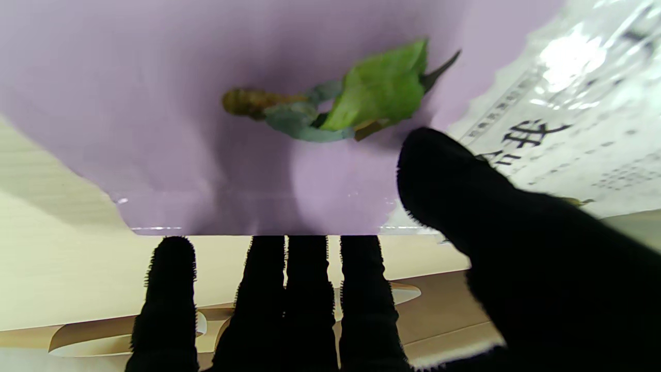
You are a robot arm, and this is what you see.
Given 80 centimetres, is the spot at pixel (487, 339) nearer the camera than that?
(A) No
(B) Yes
(B)
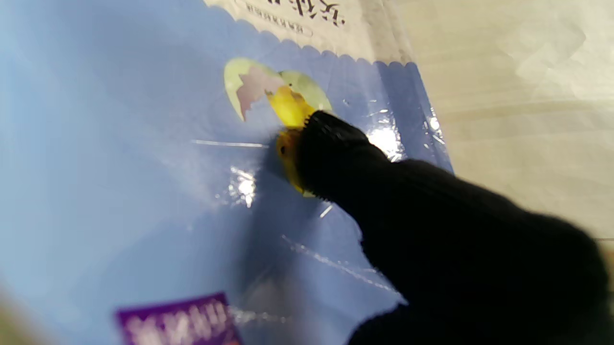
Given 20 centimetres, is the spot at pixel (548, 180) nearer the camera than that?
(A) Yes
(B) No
(B)
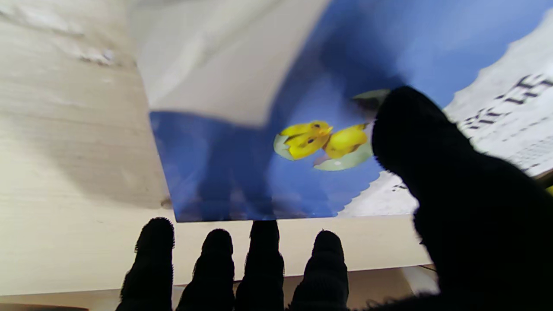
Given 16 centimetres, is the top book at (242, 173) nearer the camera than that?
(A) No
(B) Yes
(B)
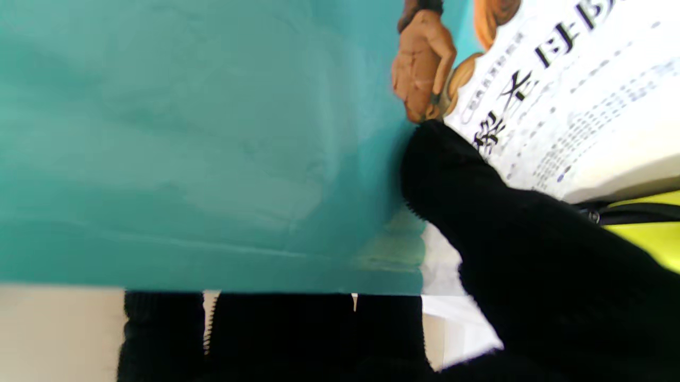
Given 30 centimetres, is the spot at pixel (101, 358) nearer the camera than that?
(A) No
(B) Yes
(A)
